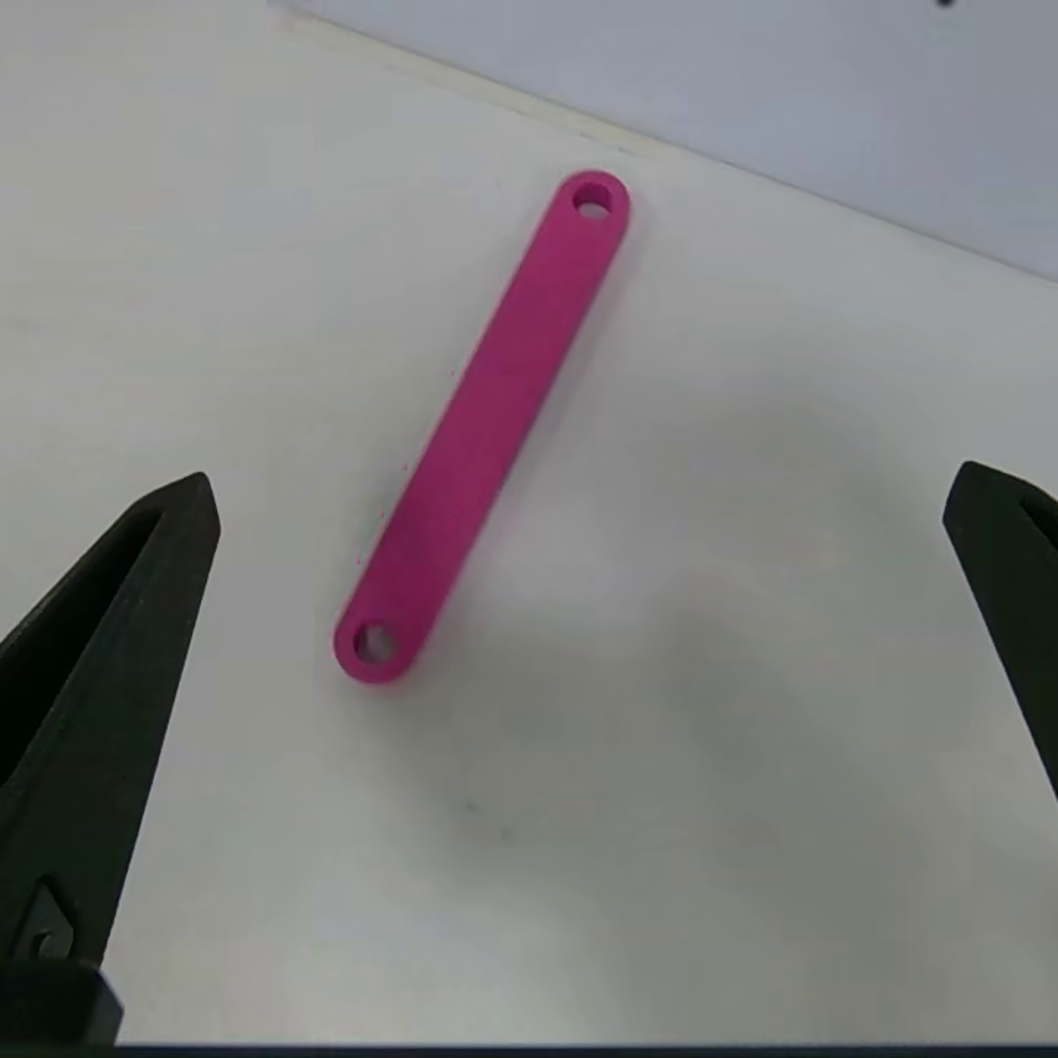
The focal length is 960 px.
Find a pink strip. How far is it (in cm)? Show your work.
Location: (438, 516)
Opposite edges: (358, 677), (609, 175)
Apparent span = √((609 - 358)² + (677 - 175)²) = 561 px
True span ≈ 12.9 cm
Distance = focal length × true span / apparent span = 960 × 12.9 / 561 = 22.1 cm
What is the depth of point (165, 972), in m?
0.19
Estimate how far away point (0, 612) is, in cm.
21.1
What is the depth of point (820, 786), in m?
0.20
